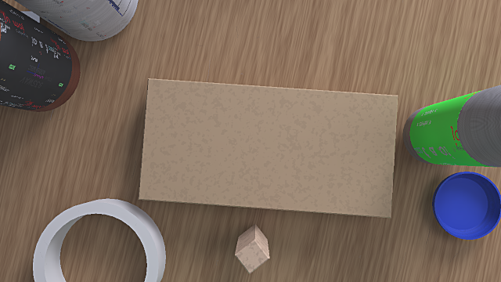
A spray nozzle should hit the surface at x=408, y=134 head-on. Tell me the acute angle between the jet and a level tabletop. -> approximately 0°
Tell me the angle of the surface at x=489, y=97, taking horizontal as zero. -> approximately 71°
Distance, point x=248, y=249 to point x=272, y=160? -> approximately 68 millimeters
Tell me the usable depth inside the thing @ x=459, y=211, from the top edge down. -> approximately 10 millimeters
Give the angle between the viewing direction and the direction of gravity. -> approximately 2°
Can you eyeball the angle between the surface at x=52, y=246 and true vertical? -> approximately 0°
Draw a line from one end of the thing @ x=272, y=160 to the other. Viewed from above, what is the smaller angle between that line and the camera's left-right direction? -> approximately 4°
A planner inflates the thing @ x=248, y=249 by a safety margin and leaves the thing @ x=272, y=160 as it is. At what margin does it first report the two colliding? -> approximately 15 millimeters
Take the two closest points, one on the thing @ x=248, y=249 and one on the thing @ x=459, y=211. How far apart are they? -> approximately 128 millimeters
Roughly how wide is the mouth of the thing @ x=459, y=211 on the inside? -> approximately 48 millimeters
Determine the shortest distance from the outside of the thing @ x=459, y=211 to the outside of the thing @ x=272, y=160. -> approximately 36 millimeters
